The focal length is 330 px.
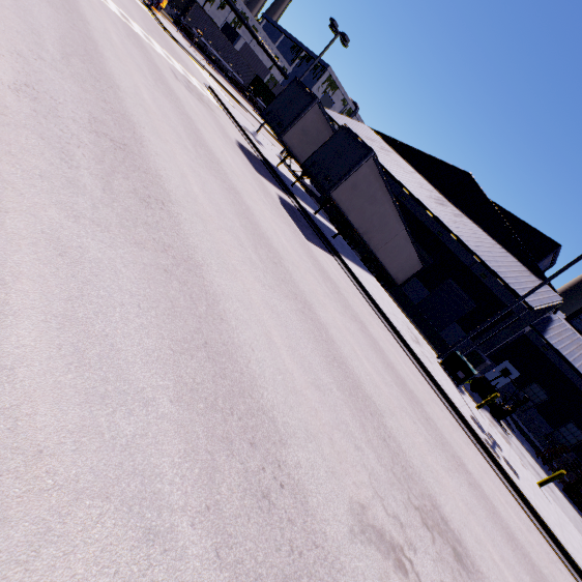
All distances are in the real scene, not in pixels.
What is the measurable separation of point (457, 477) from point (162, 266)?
27.3 feet

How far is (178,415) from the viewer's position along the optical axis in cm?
328

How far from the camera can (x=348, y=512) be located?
4.11 m

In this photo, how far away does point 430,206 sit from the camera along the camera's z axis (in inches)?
918

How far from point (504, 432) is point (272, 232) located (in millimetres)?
17995

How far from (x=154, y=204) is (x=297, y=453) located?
15.8 ft

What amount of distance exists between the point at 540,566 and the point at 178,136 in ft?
50.5

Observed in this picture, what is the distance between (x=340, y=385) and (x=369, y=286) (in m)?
11.0

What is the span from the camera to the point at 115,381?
9.98 feet

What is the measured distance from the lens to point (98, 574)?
2.03 metres

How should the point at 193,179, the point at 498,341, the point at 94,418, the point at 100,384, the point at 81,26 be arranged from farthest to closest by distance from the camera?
1. the point at 498,341
2. the point at 81,26
3. the point at 193,179
4. the point at 100,384
5. the point at 94,418

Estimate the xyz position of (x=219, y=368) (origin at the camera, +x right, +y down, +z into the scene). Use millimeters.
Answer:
(-913, 991, 4230)

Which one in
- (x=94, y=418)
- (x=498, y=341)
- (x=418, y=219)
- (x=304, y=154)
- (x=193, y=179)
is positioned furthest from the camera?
(x=418, y=219)

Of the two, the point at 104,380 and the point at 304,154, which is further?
the point at 304,154

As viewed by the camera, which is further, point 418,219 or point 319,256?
point 418,219

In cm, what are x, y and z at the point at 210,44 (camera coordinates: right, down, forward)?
(-1141, -3534, 4903)

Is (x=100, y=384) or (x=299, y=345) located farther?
(x=299, y=345)

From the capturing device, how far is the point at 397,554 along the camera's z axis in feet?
13.9

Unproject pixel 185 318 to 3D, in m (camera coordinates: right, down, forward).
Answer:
(-1.39, 0.37, 4.44)

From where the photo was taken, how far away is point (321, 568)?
3234 mm

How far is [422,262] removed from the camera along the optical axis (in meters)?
27.1

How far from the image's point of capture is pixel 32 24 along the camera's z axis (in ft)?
25.6

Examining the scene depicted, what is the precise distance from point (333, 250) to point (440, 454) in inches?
430
